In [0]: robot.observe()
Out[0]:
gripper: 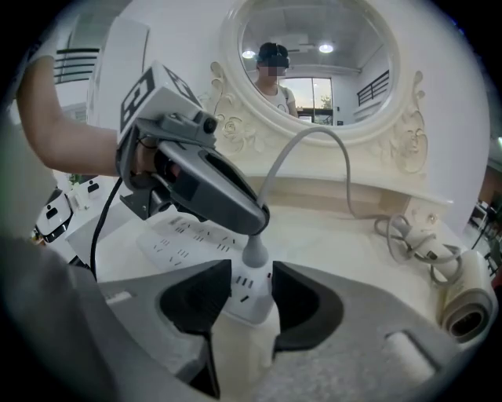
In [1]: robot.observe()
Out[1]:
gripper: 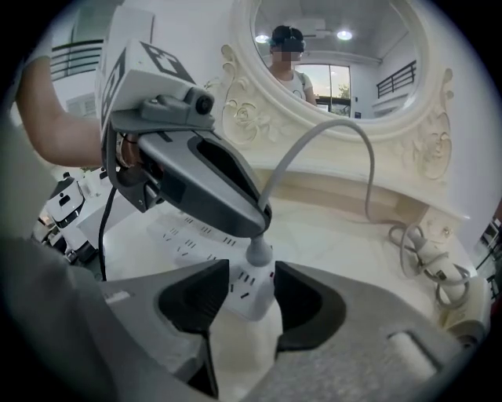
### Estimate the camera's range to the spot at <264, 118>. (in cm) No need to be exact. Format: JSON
{"estimate_cm": 27}

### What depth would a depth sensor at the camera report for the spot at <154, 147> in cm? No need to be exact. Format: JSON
{"estimate_cm": 7}

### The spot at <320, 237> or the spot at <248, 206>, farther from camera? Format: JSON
{"estimate": "spot at <320, 237>"}

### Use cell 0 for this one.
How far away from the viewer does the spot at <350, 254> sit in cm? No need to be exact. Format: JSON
{"estimate_cm": 14}

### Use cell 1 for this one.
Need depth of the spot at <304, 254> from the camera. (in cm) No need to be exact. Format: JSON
{"estimate_cm": 15}

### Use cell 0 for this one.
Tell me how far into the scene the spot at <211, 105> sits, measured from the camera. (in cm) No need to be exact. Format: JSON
{"estimate_cm": 30}

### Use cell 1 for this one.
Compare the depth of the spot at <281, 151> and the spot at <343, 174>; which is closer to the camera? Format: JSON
{"estimate": "spot at <343, 174>"}

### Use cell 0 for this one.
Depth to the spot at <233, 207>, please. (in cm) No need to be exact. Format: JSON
{"estimate_cm": 10}

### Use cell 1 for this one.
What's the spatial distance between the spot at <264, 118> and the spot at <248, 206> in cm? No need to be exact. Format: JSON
{"estimate_cm": 28}

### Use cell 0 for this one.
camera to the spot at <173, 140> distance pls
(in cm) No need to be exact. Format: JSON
{"estimate_cm": 10}

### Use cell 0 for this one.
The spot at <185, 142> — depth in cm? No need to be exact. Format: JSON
{"estimate_cm": 11}

